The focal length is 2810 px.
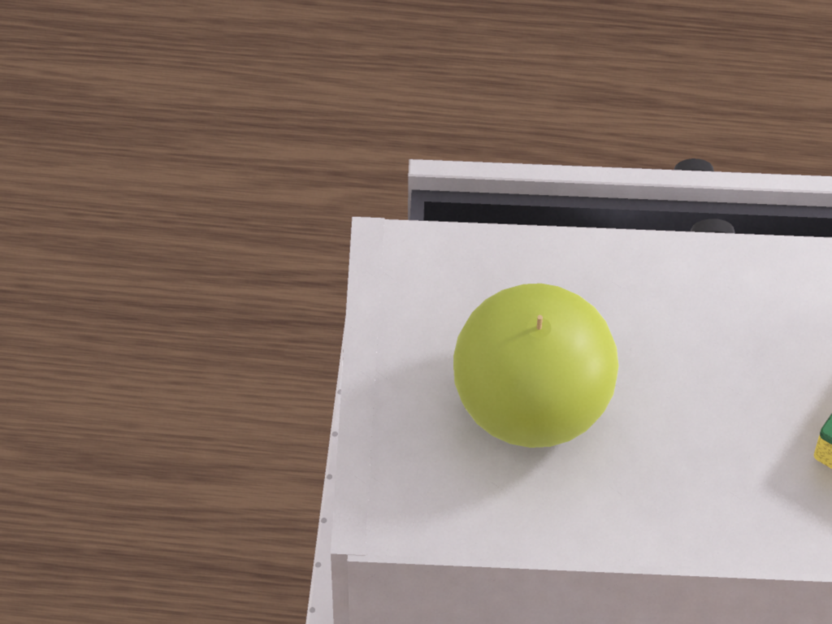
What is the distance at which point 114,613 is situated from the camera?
9.154 feet

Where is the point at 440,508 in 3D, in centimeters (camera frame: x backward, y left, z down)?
(-142.2, -1.3, 9.9)

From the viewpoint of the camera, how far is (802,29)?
3153 mm

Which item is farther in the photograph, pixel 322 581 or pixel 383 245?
pixel 322 581

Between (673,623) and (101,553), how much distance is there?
1.441 m

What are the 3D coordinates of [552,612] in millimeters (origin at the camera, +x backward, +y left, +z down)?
(-1450, -70, 155)

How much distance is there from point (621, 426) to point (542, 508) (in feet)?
0.205

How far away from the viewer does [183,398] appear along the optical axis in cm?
291.2

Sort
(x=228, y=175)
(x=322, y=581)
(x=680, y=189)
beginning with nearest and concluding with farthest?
1. (x=680, y=189)
2. (x=322, y=581)
3. (x=228, y=175)

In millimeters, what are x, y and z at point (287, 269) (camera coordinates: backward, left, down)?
(-2991, 137, -45)

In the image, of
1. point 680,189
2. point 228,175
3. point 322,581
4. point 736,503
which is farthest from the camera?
point 228,175

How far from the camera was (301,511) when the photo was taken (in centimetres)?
284.8

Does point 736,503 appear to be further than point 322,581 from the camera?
No

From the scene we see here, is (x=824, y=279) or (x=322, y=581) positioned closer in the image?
(x=824, y=279)

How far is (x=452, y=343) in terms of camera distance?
1.470m

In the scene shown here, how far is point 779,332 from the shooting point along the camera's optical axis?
1475 millimetres

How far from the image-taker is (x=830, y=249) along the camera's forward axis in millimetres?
1501

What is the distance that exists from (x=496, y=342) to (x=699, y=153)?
1713 mm

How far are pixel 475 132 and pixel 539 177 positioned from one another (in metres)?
1.415

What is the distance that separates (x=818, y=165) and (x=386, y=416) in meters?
1.690

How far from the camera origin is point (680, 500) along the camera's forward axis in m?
1.426

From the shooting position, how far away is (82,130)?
3.078 metres

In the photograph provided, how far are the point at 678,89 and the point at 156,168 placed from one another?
0.581m
